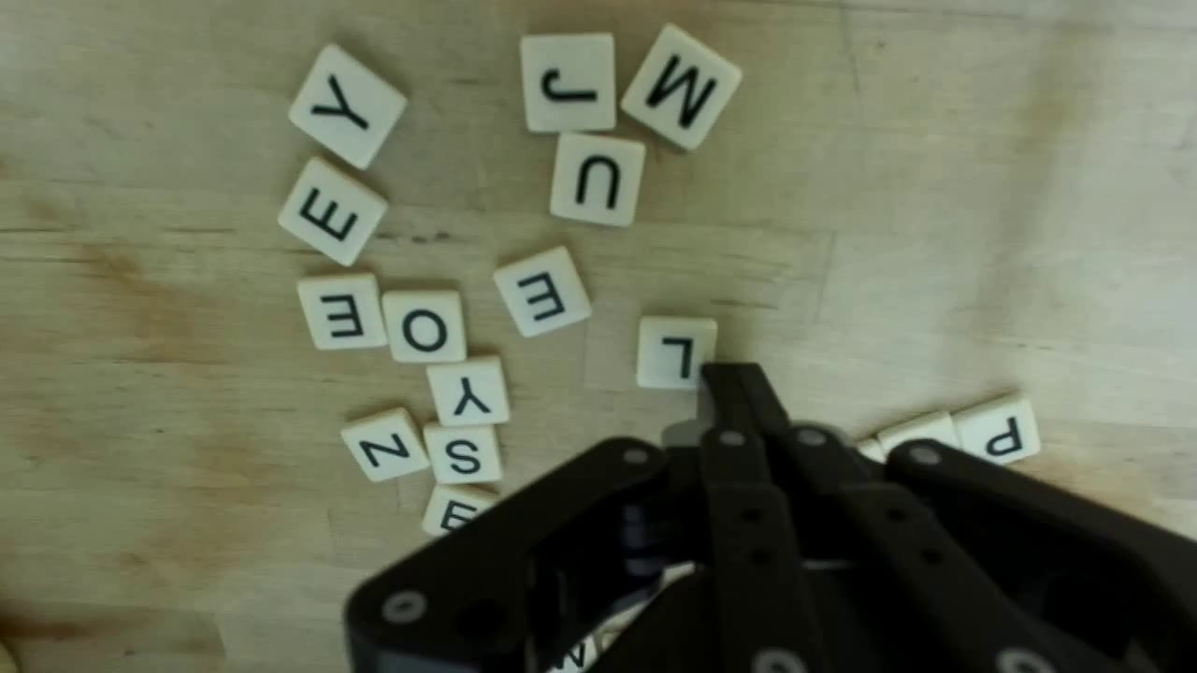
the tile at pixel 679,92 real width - 0.7 inches
